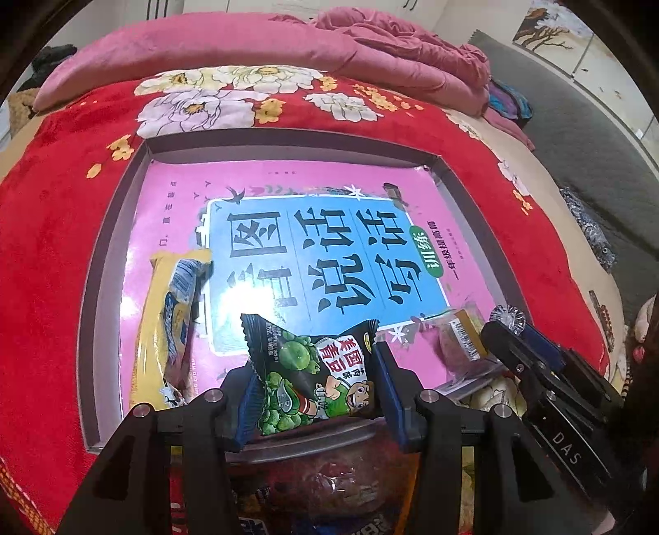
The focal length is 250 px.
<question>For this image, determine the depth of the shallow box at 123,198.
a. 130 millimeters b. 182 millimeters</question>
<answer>a</answer>
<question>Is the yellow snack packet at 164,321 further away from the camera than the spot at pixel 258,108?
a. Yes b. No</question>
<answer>b</answer>
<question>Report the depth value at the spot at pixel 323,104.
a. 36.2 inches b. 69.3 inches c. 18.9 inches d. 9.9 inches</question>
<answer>d</answer>
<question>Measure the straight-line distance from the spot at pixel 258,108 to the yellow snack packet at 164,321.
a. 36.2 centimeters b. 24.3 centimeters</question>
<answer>b</answer>
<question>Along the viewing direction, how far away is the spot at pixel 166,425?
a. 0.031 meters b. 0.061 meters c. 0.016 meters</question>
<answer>b</answer>
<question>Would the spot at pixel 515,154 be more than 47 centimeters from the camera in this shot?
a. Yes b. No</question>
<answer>a</answer>
